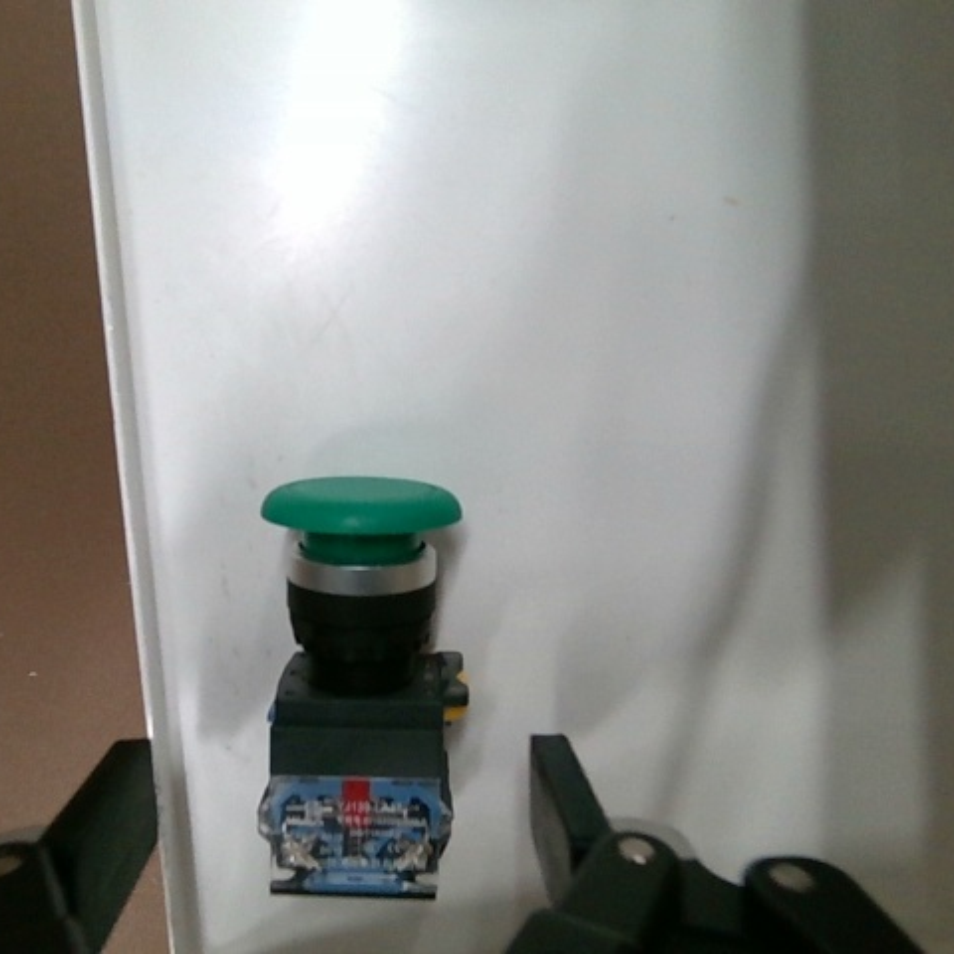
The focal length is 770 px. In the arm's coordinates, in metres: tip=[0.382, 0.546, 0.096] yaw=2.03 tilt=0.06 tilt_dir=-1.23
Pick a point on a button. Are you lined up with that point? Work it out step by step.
Button: at (358, 658)
Spot straight below the gripper: (341, 760)
Gap right in the image ≈ 0.006 m
Gap up in the image ≈ 0.027 m
Image right, in the arm's axes = (cos(yaw), sin(yaw)) = (cos(2.03), sin(2.03)) = (-0.443, 0.896)
Image up, in the arm's axes = (-sin(yaw), cos(yaw)) = (-0.896, -0.443)
Move = gap right × image right + gap up × image up = 0.006 × (-0.443, 0.896) + 0.027 × (-0.896, -0.443) = (-0.027, -0.007) m
New position = tip + move = (0.382, 0.546) + (-0.027, -0.007) = (0.355, 0.539) m
Length of the move = √((-0.027)² + (-0.007)²) = 0.028 m
Lined up (within 0.02 m)? 0.028 ≥ 0.02, so no
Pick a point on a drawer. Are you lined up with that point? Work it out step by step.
Drawer: at (587, 299)
Spot straight below the gripper: (341, 760)
Gap right in the image ≈ 0.054 m
Gap up in the image ≈ 0.097 m
Image right, in the arm's axes = (cos(yaw), sin(yaw)) = (cos(2.03), sin(2.03)) = (-0.443, 0.896)
Image up, in the arm's axes = (-sin(yaw), cos(yaw)) = (-0.896, -0.443)
Move = gap right × image right + gap up × image up = 0.054 × (-0.443, 0.896) + 0.097 × (-0.896, -0.443) = (-0.111, 0.005) m
New position = tip + move = (0.382, 0.546) + (-0.111, 0.005) = (0.271, 0.551) m
Length of the move = √((-0.111)² + 0.005²) = 0.111 m
Lined up (within 0.02 m)? 0.111 ≥ 0.02, so no
